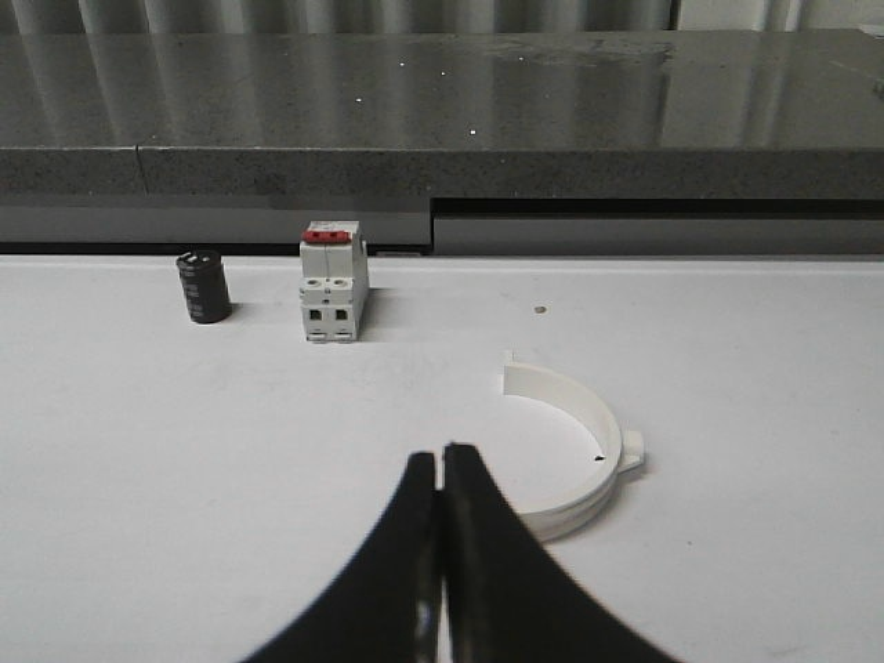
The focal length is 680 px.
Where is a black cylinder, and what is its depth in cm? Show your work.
Position in the image: (200, 270)
Endpoints: (196, 250), (212, 322)
Apparent size = sqrt((212 - 196)^2 + (322 - 250)^2) = 74 px
True size: about 5.3 cm
Distance = focal length * true size / apparent size = 680 * 5.3 / 74 = 48.7 cm
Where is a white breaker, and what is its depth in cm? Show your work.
Position in the image: (333, 247)
Endpoints: (334, 221), (334, 340)
Apparent size = 340 - 221 = 119 px
True size: about 8.2 cm
Distance = focal length * true size / apparent size = 680 * 8.2 / 119 = 46.9 cm
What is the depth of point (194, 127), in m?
0.583
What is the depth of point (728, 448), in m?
0.374
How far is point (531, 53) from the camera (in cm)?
87.2
